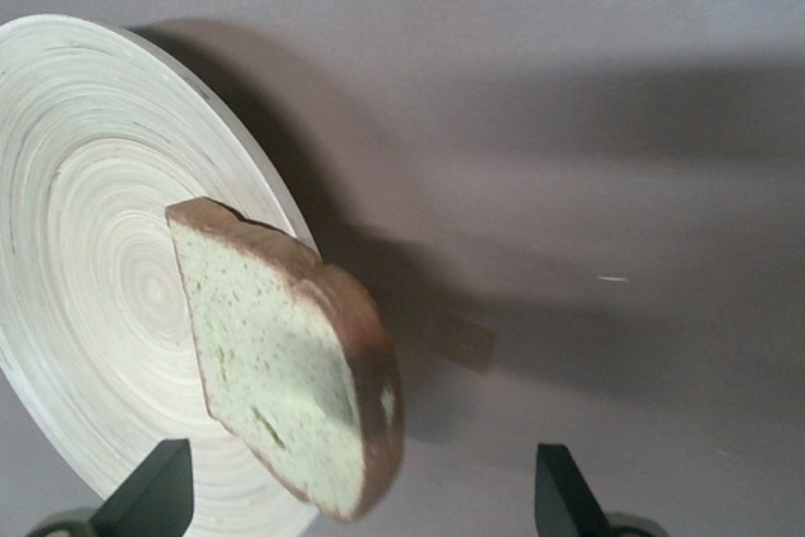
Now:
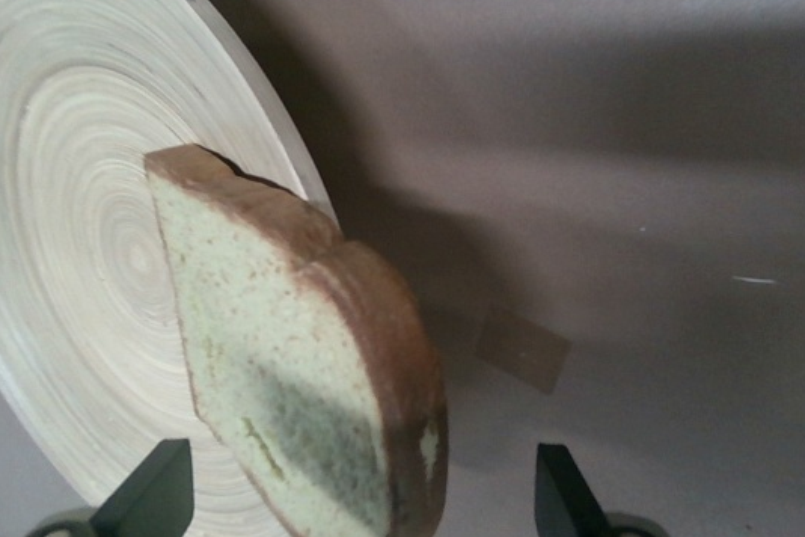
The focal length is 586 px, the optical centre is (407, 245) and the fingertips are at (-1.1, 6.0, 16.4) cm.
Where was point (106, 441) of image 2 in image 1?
[126, 450]
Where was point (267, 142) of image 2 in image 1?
[264, 195]
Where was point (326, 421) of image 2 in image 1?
[316, 393]
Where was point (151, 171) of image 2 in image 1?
[172, 220]
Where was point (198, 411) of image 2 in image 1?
[210, 411]
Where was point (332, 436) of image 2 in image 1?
[320, 404]
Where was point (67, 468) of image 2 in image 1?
[92, 478]
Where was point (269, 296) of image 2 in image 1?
[271, 307]
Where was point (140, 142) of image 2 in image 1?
[157, 196]
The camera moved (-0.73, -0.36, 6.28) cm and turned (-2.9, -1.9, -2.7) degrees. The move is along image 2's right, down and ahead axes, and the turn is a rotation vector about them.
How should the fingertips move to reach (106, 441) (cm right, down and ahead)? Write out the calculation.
In image 1: (126, 450)
Lens distortion: small
Corrected for the turn = (126, 450) rotated by (2.9, 1.9, 2.7) degrees = (145, 402)
Shift in x = 145 - 106 = 39 px
Pixels from centre = 145 - 407 = -262 px
Depth = (focal length × move right - pixels from centre × move ahead) / shift = (586 × (-0.73) - (-262) × 6.28) / 39 = (-427.78 - (-1645.36)) / 39 = 1217.58 / 39 = 31.2 cm
Right of the camera ≈ -16.2 cm
Down from the camera ≈ 10.6 cm
From the fingertips = (right, down, depth) - fingertips = (-16.2, 10.6, 31.2) - (-1.1, 6.0, 16.4) = (-15.1, 4.6, 14.8) cm
Would closing now pinch that exact spot? no
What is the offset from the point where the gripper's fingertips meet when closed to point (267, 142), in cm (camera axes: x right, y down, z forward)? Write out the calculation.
In image 1: (264, 195)
Lens distortion: small
Corrected for the turn = (264, 195) rotated by (2.9, 1.9, 2.7) degrees = (287, 159)
Shift in x = 287 - 267 = 20 px
Pixels from centre = 287 - 407 = -120 px
Depth = (focal length × move right - pixels from centre × move ahead) / shift = (586 × (-0.73) - (-120) × 6.28) / 20 = (-427.78 - (-753.6)) / 20 = 325.82 / 20 = 16.3 cm
Right of the camera = (x - centre x) × depth / focal length = (267 - 407) × 16.3 / 586 = -3.9 cm
Down from the camera = (y - centre y) × depth / focal length = (142 - 245) × 16.3 / 586 = -2.9 cm
From the fingertips = (right, down, depth) - fingertips = (-3.9, -2.9, 16.3) - (-1.1, 6.0, 16.4) = (-2.8, -8.9, -0.1) cm
Would closing now pinch that exact spot? no
